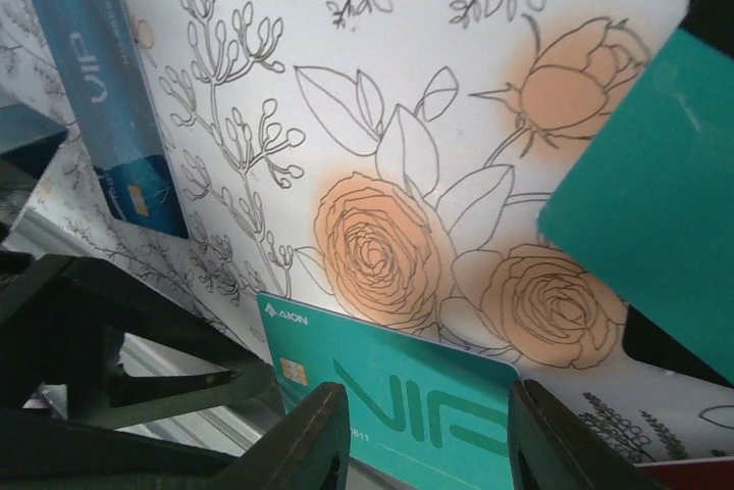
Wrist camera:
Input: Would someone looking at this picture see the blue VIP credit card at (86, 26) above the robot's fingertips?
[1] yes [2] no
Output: [1]
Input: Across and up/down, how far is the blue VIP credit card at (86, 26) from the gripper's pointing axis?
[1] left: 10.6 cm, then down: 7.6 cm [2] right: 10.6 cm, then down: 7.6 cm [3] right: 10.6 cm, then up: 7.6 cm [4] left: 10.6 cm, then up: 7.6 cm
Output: [4]
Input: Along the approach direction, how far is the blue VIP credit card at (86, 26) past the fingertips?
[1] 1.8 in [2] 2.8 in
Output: [2]
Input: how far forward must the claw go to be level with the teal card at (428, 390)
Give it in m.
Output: 0.012 m.
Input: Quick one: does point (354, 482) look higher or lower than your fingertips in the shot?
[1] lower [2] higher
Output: [1]
